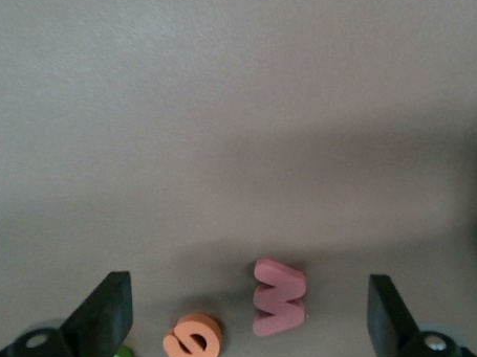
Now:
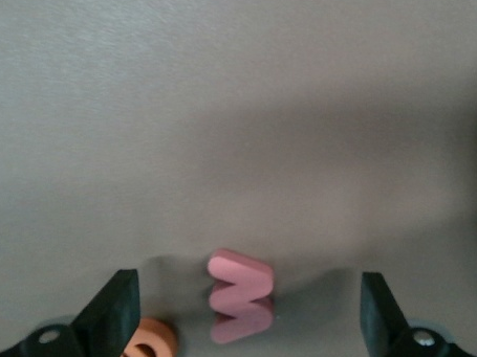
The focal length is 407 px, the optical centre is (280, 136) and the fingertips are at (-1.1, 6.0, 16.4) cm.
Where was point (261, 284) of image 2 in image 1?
[296, 288]
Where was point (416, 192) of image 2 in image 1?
[423, 207]
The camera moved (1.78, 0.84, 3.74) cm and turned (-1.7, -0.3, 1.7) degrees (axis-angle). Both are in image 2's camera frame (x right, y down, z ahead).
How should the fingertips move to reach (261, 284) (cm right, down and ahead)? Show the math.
Match in image 1: (296, 288)
Lens distortion: small
Without the rotation = (296, 288) rotated by (1.7, 0.3, -1.7) degrees = (302, 274)
Parallax in x = 302 - 261 = 41 px
Pixels from centre = 302 - 280 = 22 px
Depth = (focal length * move right - pixels from centre * move ahead) / parallax = (407 * 1.78 - 22 * 3.74) / 41 = (724.46 - 82.28) / 41 = 642.18 / 41 = 15.7 cm
Right of the camera = (x - centre x) * depth / focal length = (261 - 280) * 15.7 / 407 = -0.7 cm
Down from the camera = (y - centre y) * depth / focal length = (284 - 136) * 15.7 / 407 = 5.7 cm
From the fingertips = (right, down, depth) - fingertips = (-0.7, 5.7, 15.7) - (-1.1, 6.0, 16.4) = (0.4, -0.3, -0.7) cm
Between the fingers? yes
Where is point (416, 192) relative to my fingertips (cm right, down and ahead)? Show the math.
Match in image 1: (423, 207)
Lens distortion: small
Without the rotation = (423, 207) rotated by (1.7, 0.3, -1.7) degrees = (427, 190)
Parallax in x = 427 - 416 = 11 px
Pixels from centre = 427 - 280 = 147 px
Depth = (focal length * move right - pixels from centre * move ahead) / parallax = (407 * 1.78 - 147 * 3.74) / 11 = (724.46 - 549.78) / 11 = 174.68 / 11 = 15.9 cm
Right of the camera = (x - centre x) * depth / focal length = (416 - 280) * 15.9 / 407 = 5.3 cm
Down from the camera = (y - centre y) * depth / focal length = (192 - 136) * 15.9 / 407 = 2.2 cm
From the fingertips = (right, down, depth) - fingertips = (5.3, 2.2, 15.9) - (-1.1, 6.0, 16.4) = (6.4, -3.8, -0.5) cm
Between the fingers? no
